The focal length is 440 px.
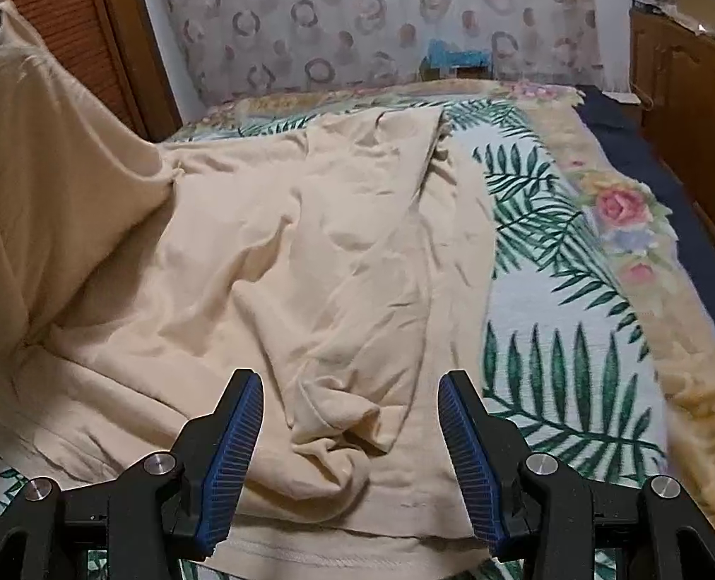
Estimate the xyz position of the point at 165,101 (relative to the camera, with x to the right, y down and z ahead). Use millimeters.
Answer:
(-1003, -975, 2006)

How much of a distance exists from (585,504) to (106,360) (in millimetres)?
206

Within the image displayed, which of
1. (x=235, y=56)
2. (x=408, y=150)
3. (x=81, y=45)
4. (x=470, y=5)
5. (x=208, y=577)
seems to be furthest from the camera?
(x=235, y=56)

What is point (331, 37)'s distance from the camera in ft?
5.917

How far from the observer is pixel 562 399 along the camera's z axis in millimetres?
158

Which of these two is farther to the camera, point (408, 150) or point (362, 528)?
point (408, 150)

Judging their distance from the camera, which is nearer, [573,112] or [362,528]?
[362,528]

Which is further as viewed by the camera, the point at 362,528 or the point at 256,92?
the point at 256,92

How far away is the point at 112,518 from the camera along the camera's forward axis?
61 millimetres

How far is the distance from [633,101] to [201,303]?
1.973 metres

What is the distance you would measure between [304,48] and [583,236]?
2009mm

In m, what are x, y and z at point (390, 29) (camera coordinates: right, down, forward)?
(0.151, -1.166, 1.741)

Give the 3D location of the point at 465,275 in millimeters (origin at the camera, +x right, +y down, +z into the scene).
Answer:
(53, -7, 213)

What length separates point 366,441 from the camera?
0.155 m

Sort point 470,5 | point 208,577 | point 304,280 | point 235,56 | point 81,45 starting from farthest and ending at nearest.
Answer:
point 235,56, point 470,5, point 81,45, point 304,280, point 208,577

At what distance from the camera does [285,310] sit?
21.4 cm

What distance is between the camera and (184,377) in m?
0.185

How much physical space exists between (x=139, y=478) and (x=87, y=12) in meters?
1.481

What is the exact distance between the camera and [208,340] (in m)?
0.210

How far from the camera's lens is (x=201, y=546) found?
0.210 ft

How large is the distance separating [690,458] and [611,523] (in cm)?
41.3

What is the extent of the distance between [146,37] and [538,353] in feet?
7.589

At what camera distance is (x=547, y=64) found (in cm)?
163.4
